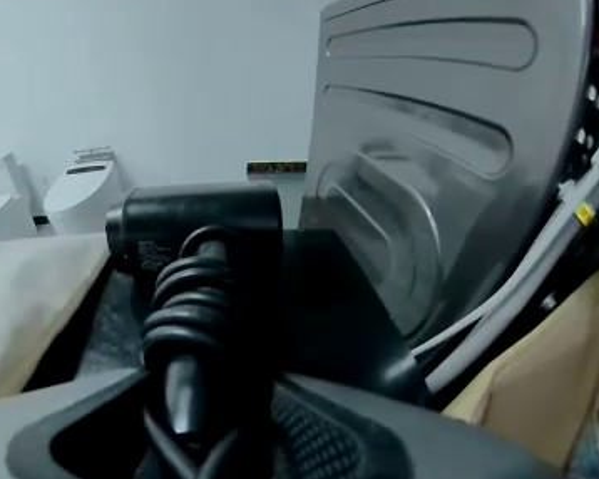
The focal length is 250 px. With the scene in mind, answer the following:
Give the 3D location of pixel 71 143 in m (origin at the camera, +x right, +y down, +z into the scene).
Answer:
(-1.527, -0.725, 1.224)

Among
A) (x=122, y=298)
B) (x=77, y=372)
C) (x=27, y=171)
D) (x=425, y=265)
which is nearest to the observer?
(x=77, y=372)

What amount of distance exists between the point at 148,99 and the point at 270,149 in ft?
3.008

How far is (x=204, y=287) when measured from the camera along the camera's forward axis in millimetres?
98

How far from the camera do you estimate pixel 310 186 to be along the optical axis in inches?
24.65

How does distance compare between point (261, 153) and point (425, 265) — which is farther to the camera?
point (261, 153)

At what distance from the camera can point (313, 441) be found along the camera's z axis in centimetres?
6.6

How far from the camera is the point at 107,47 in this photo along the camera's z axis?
3.373 ft

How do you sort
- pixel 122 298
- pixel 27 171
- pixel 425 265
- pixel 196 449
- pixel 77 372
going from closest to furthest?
1. pixel 196 449
2. pixel 77 372
3. pixel 122 298
4. pixel 425 265
5. pixel 27 171

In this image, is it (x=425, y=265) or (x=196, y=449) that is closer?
(x=196, y=449)

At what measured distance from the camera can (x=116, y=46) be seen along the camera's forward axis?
1.046 meters

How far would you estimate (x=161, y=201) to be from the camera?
0.128m

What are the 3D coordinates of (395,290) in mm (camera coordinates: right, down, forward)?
(135, 68, 357)

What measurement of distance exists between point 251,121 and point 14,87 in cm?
172.7

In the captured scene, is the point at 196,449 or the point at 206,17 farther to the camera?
the point at 206,17

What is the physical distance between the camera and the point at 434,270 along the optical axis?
0.965 feet

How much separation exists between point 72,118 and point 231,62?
1138mm

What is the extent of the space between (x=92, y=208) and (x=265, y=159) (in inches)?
48.80

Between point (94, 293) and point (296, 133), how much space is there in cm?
184.6

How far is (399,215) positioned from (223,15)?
5.384 ft

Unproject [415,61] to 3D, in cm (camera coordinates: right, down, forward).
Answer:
(15.1, -20.7, 27.7)

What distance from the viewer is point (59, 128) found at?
1135mm

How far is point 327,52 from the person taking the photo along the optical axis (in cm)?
46.1
